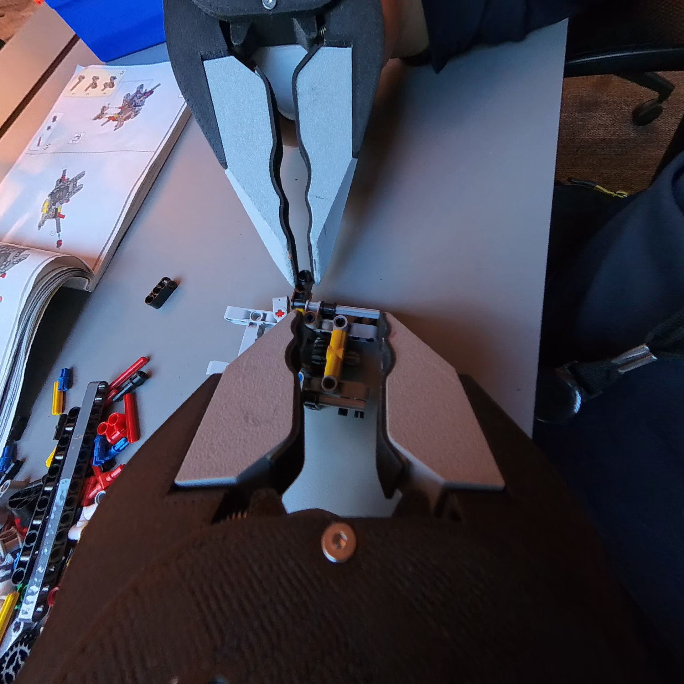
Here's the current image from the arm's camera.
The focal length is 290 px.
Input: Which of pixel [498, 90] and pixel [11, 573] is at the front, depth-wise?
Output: pixel [11, 573]
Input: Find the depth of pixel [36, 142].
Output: 0.312 m
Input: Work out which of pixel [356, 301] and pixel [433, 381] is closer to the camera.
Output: pixel [433, 381]
